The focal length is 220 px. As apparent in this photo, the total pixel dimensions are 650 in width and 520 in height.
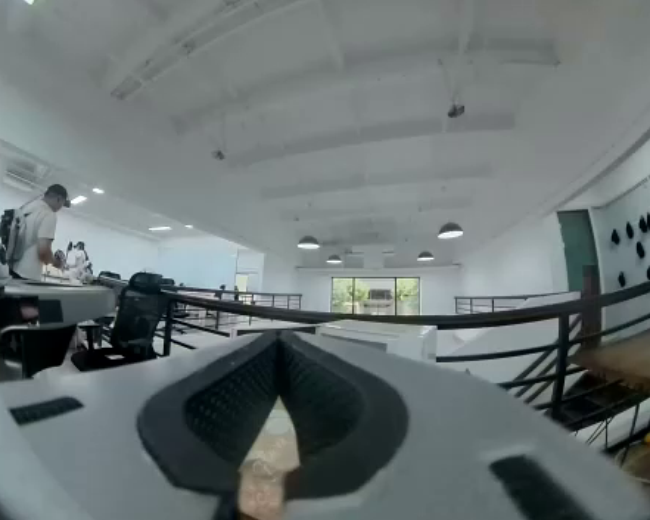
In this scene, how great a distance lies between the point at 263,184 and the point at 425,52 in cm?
425.4

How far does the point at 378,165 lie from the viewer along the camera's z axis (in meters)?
4.37

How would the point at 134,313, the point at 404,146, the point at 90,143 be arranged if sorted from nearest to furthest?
the point at 134,313
the point at 90,143
the point at 404,146

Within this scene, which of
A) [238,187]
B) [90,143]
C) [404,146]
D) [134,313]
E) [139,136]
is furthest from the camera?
[238,187]

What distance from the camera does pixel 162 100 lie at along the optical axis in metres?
2.16

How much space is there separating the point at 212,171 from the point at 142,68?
2702 mm

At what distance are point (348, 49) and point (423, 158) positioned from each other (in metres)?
2.76

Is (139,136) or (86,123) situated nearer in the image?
(86,123)

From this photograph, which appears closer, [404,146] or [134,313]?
[134,313]

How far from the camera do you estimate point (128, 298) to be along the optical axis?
1475 mm

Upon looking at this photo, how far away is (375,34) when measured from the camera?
5.549 ft

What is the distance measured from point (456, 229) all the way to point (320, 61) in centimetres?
387.8

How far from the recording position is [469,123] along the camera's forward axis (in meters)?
3.05

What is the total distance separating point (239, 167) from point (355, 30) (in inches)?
133.24

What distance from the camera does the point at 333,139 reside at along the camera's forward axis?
138.85 inches

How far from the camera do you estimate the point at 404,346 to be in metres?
0.72

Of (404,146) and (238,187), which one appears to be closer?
(404,146)

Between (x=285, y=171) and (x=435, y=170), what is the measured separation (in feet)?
10.68

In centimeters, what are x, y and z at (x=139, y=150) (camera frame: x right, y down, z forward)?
(-296.0, -170.9, 251.5)

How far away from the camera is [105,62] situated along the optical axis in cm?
114.4

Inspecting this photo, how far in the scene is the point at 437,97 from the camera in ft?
8.55

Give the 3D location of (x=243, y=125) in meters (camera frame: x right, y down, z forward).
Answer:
(-1.264, -2.184, 3.037)

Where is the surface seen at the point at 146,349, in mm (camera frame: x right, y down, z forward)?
(-1313, 755, 1343)
